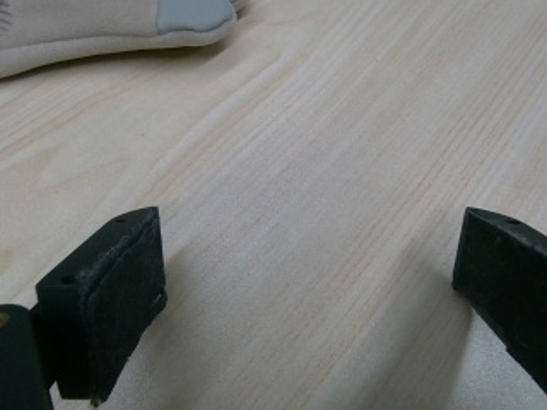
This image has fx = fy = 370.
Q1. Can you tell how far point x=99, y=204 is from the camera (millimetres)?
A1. 116 mm

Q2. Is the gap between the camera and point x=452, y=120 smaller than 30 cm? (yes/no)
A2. yes

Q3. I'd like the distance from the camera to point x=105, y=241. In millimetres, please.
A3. 71 mm

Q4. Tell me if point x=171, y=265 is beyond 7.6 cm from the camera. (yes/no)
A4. yes

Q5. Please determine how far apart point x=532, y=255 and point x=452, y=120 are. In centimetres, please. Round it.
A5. 8 cm

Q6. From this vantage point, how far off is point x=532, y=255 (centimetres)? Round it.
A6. 7 cm

